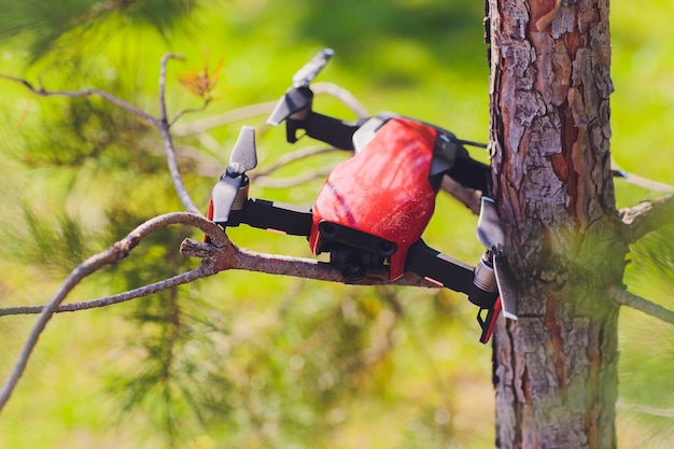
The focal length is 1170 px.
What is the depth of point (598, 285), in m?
0.83
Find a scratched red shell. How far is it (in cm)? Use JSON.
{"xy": [383, 188], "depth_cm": 81.7}
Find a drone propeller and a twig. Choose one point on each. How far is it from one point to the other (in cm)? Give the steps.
Drone propeller: pixel (499, 255), depth: about 79.2 cm
Twig: pixel (286, 265), depth: about 81.5 cm
Gap across the image: about 14.5 cm
Depth gap = 81.5 - 79.2 = 2.3 cm
Distance = sqrt(gap across the image^2 + depth gap^2) = sqrt(14.5^2 + 2.3^2) = 14.7 cm
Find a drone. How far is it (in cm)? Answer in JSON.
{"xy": [376, 199], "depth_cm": 80.5}
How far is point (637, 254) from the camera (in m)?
0.82
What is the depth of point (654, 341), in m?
0.81
